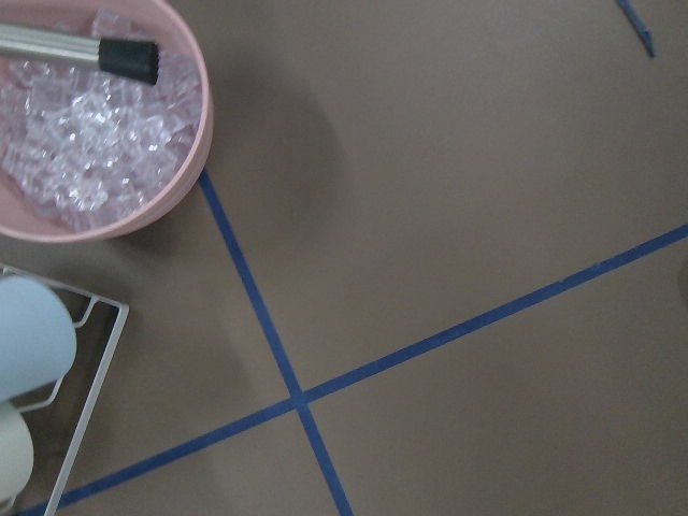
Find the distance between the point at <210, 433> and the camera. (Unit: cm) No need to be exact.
40 centimeters
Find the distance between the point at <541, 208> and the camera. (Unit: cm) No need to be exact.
42 centimeters
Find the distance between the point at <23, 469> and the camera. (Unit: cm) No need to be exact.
30 centimeters
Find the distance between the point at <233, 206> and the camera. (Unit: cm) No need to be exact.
42 centimeters
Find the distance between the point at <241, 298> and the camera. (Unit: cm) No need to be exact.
41 centimeters
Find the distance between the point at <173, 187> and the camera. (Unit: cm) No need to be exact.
33 centimeters
